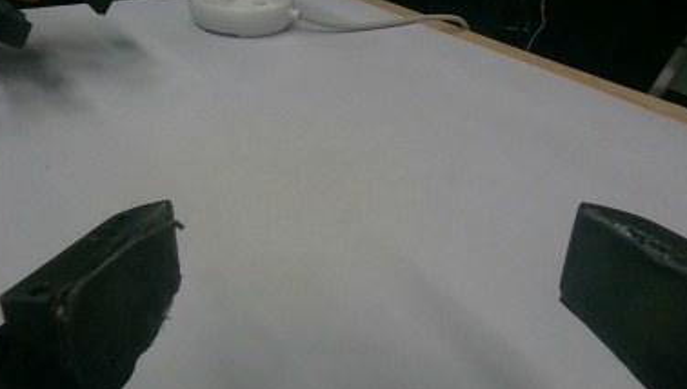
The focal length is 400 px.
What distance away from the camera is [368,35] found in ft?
1.500

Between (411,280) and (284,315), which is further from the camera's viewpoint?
(411,280)

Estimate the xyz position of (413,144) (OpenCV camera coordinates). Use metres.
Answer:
(0.051, -0.036, 0.290)

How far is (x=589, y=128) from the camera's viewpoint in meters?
0.337

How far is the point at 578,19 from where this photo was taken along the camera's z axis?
62.72 inches

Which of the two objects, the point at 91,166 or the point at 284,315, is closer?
the point at 284,315

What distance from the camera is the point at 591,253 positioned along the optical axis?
0.082 m

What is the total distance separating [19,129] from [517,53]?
494 mm

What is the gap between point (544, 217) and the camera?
24.4cm

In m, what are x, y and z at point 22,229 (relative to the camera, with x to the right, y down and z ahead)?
(-0.164, 0.018, 0.194)

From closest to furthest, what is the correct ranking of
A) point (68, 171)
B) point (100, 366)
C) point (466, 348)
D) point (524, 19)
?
point (100, 366) < point (466, 348) < point (68, 171) < point (524, 19)

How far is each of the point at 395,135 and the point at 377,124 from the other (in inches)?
0.75

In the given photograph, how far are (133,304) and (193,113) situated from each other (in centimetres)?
25.3

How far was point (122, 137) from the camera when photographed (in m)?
0.263

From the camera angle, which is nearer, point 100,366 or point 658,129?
point 100,366

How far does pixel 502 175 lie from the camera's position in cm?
27.2

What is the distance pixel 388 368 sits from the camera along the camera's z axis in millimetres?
161

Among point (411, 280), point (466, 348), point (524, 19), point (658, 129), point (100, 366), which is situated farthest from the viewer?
point (524, 19)

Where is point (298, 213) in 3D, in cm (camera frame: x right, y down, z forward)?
(-2.5, 1.1, 22.4)

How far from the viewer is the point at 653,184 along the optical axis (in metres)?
0.281

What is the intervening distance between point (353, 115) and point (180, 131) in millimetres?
130

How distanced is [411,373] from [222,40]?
37.2 cm

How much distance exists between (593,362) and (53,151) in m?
0.317
